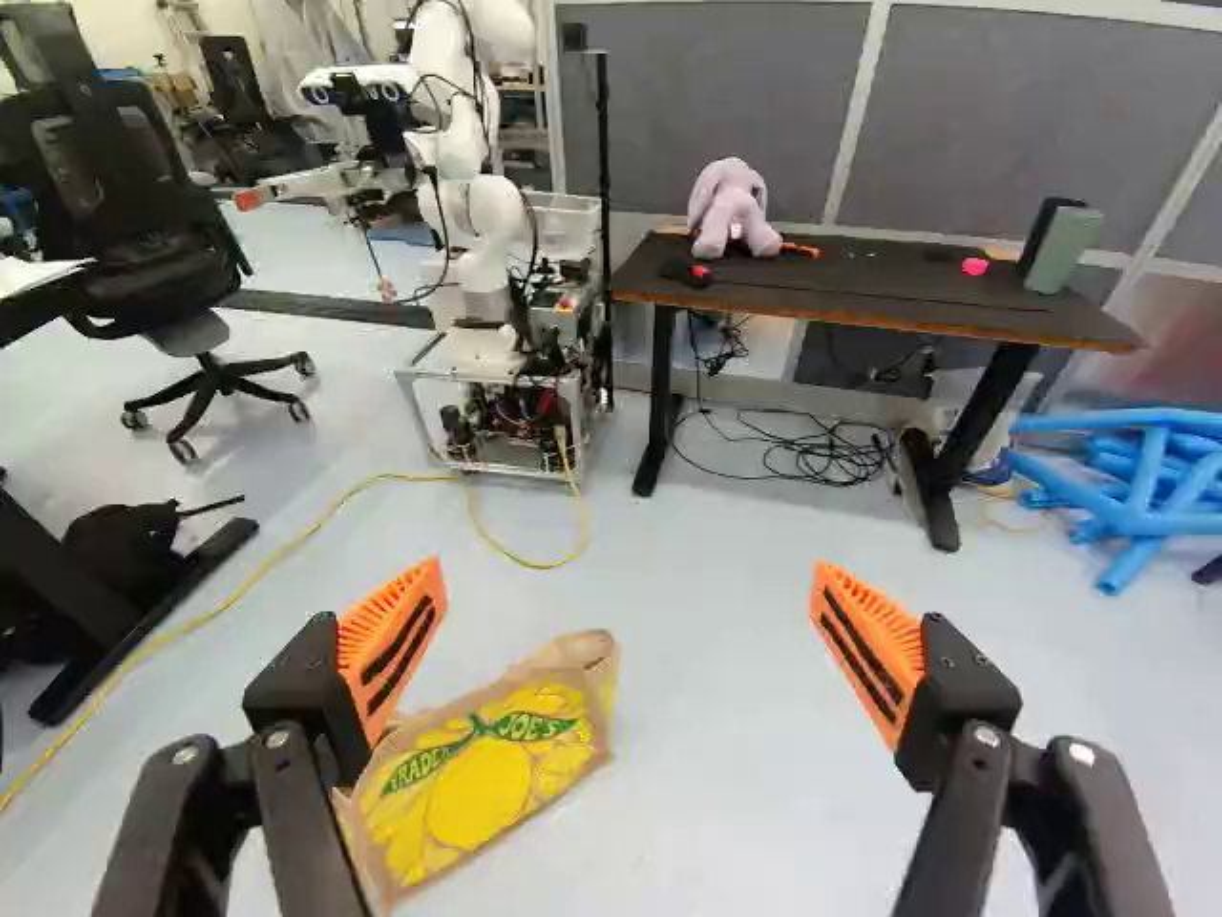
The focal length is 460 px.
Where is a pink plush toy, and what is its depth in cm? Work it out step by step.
Location: (728, 201)
Edges: (689, 210), (765, 205)
Size in pixels = √((765 − 689)² + (210 − 205)²) = 76 px
Physical size ≈ 20.6 cm
Depth = focal length × physical size ÷ size in pixels = 460 × 20.6 ÷ 76 = 124.7 cm
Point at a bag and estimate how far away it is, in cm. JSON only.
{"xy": [461, 772], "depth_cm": 72.2}
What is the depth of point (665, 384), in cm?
140.8
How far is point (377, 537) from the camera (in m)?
1.308
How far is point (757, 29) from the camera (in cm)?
117.0
